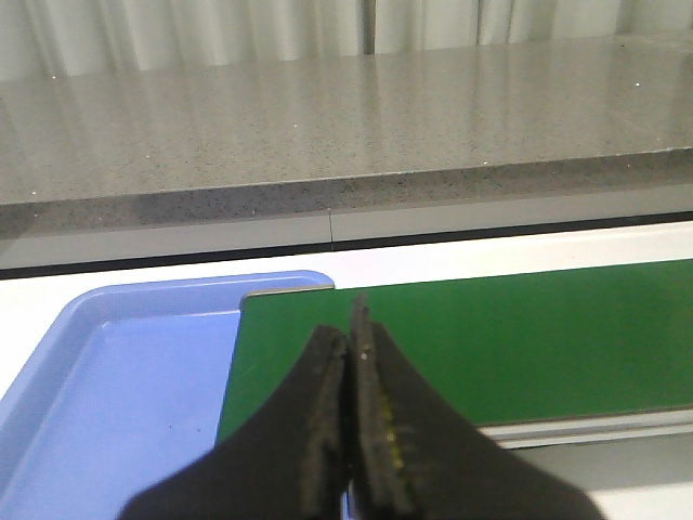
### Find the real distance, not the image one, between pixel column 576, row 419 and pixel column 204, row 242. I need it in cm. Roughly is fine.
Around 44 centimeters, point to point.

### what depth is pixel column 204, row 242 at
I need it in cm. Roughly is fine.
It's roughly 62 centimeters from the lens.

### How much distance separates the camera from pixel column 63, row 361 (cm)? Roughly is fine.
The depth is 47 centimeters.

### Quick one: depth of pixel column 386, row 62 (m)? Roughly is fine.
The depth is 1.06 meters.

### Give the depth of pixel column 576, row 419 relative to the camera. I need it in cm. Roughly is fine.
Estimated at 32 centimeters.

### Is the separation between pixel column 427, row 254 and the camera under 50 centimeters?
No.

